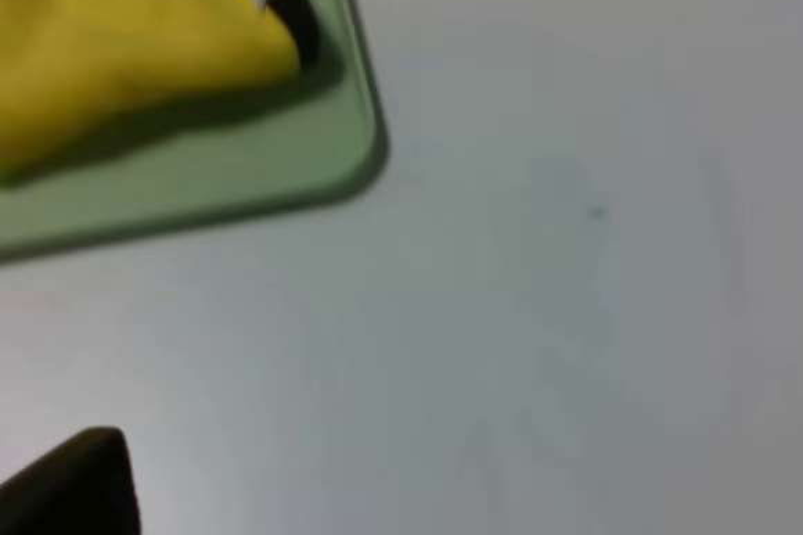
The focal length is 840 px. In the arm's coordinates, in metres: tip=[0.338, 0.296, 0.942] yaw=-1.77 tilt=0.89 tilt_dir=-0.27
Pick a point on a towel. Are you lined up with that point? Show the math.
Towel: at (125, 40)
Going straight down, the gripper lands: below the image
Offset right in the image ≈ -0.134 m
Offset up in the image ≈ 0.244 m
Image right, in the arm's axes = (cos(yaw), sin(yaw)) = (cos(-1.77), sin(-1.77)) = (-0.198, -0.980)
Image up, in the arm's axes = (-sin(yaw), cos(yaw)) = (0.980, -0.198)
Move = offset right * image right + offset up * image up = -0.134 * (-0.198, -0.980) + 0.244 * (0.980, -0.198) = (0.266, 0.083) m
Target = tip + move = (0.338, 0.296) + (0.266, 0.083) = (0.604, 0.379) m
Distance to move = sqrt(0.266^2 + 0.083^2) = 0.279 m
Lined up (within 0.02 m)? 0.279 >= 0.02, so no
